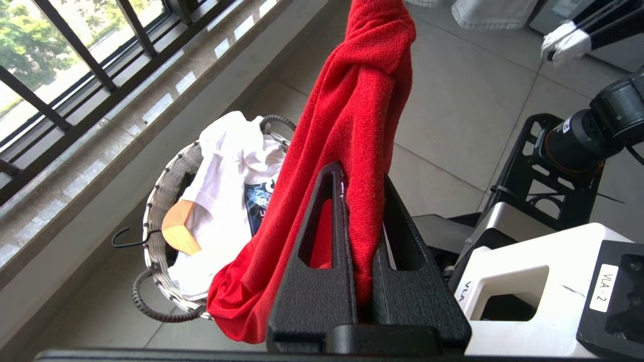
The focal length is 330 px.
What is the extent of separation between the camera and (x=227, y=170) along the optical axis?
2.214 ft

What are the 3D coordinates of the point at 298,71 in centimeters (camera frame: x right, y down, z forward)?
(-8.8, -43.0, 122.1)

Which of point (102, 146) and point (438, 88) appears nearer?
point (102, 146)

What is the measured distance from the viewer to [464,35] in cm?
134.8

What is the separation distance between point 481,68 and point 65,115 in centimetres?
136.0

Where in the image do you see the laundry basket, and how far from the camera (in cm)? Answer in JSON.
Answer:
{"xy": [161, 200], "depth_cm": 66.5}

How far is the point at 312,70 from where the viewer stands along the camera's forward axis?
122.6 cm

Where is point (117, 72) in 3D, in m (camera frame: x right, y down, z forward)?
(-0.486, -0.269, 0.768)

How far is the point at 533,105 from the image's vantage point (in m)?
1.221

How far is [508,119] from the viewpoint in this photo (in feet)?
3.899

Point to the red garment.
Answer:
[352, 100]

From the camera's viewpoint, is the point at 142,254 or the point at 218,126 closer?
the point at 218,126

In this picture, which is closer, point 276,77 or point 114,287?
point 114,287

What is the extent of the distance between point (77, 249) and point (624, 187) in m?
1.680

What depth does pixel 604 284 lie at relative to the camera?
256mm

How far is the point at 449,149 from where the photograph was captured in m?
1.126

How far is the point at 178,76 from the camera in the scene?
847mm

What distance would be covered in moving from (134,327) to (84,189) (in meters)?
0.397

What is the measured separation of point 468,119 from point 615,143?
0.731m
